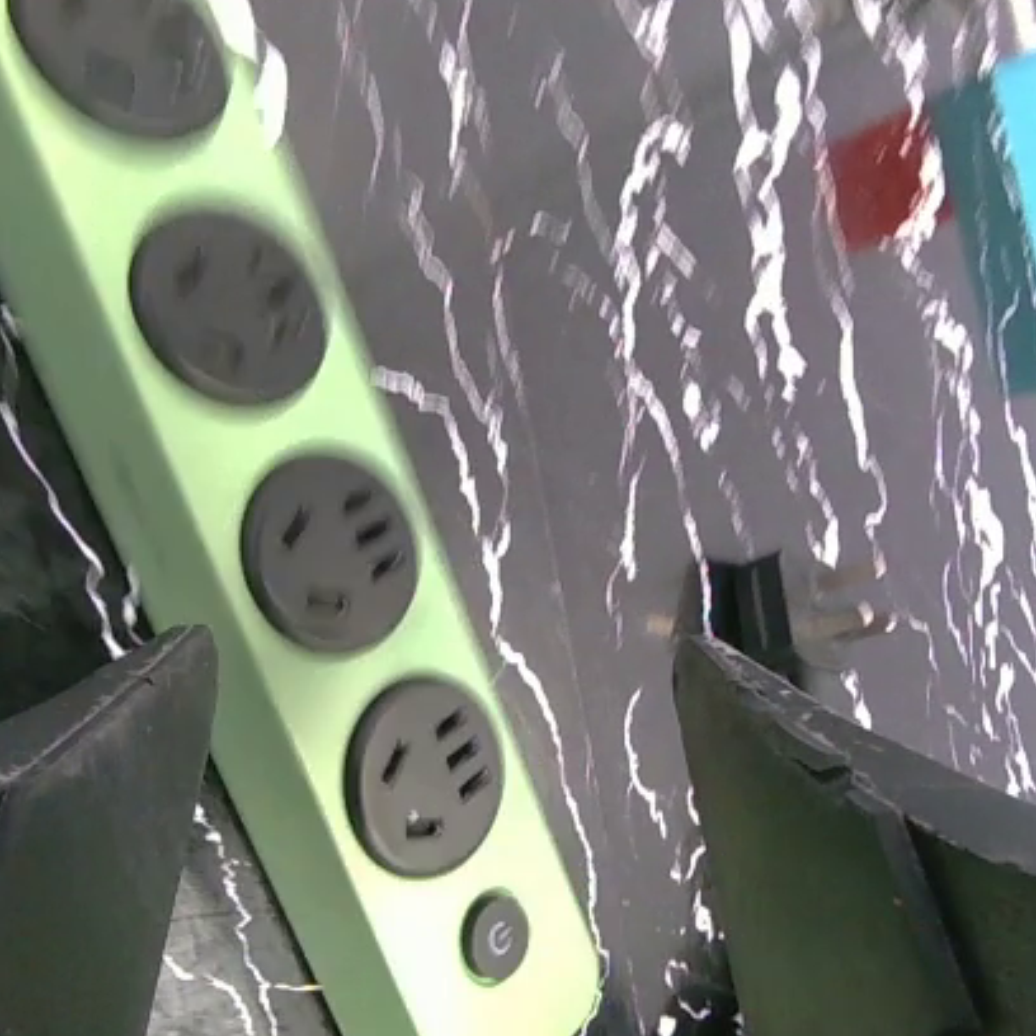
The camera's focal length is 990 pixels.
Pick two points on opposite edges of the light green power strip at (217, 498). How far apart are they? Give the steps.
True size ~ 5.4 cm
Edges: (120, 543), (393, 418)
Size in the image = sqrt((393 - 120)**2 + (543 - 418)**2) = 300 px
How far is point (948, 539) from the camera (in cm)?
38.8
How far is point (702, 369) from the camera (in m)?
0.30
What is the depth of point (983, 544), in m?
0.41
